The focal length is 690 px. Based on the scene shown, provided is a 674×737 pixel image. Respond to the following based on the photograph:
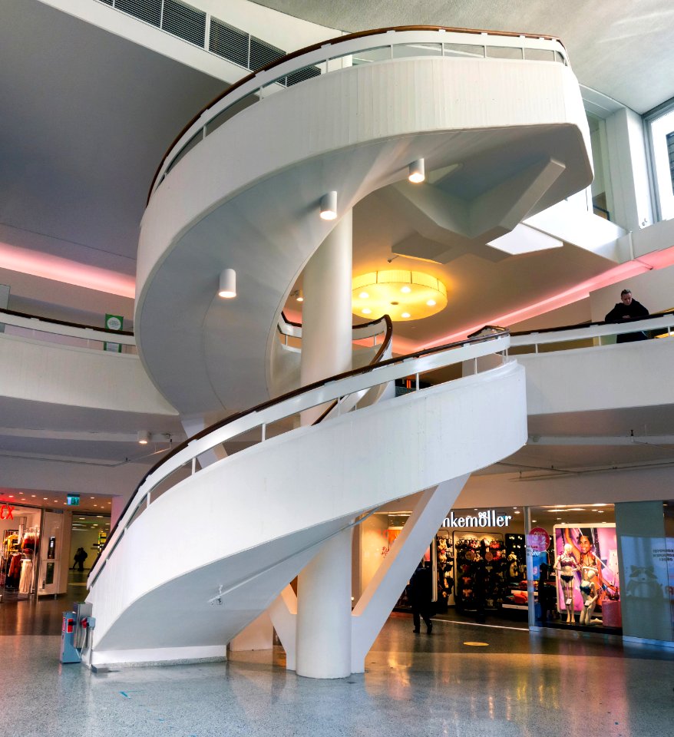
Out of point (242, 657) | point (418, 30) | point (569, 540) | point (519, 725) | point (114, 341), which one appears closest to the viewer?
point (519, 725)

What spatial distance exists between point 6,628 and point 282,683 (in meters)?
7.65

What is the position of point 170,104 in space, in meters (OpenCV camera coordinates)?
(-2.52, -4.00, 10.41)

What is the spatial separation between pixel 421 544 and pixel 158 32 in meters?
8.03

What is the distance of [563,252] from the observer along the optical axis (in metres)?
14.8

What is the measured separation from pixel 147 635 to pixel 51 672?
1228 mm

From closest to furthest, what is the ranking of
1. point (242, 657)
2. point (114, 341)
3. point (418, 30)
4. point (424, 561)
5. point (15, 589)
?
point (418, 30) → point (242, 657) → point (114, 341) → point (424, 561) → point (15, 589)

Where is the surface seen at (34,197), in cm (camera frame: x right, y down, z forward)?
(-577, -326, 1316)

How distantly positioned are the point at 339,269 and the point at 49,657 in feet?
22.9

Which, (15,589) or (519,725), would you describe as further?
(15,589)

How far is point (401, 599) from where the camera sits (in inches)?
750

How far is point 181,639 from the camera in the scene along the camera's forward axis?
963 centimetres

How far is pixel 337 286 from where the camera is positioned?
9461 millimetres

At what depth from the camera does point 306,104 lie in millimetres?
7207

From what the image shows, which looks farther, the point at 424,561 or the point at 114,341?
the point at 424,561

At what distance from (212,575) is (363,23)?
9850 mm

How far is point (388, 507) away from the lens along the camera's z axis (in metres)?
19.0

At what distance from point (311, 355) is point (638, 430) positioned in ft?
20.8

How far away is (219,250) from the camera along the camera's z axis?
7840mm

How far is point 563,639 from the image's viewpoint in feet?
45.3

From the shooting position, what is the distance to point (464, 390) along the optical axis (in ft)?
26.7

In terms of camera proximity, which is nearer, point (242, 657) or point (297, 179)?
point (297, 179)

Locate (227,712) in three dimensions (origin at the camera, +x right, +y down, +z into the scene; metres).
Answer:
(-1.09, 3.41, 6.85)
